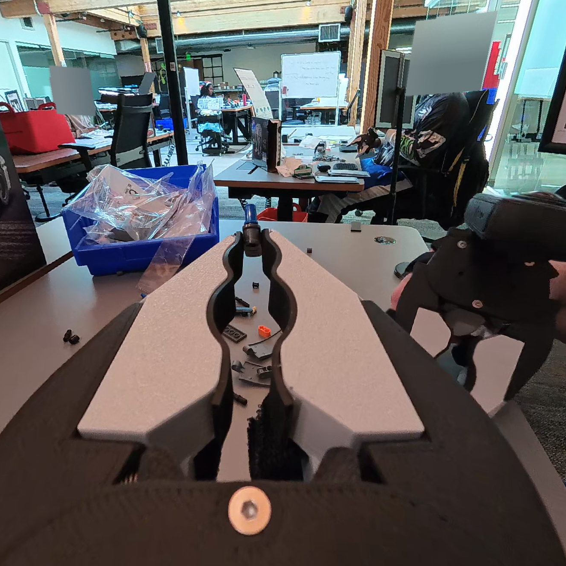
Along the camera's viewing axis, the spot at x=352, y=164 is 199.0 cm out.
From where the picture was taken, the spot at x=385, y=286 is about 47.7 cm away.
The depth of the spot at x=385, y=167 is 202.7 cm.
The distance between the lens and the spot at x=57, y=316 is 40.2 cm.
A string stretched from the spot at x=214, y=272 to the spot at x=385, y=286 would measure 40.3 cm.
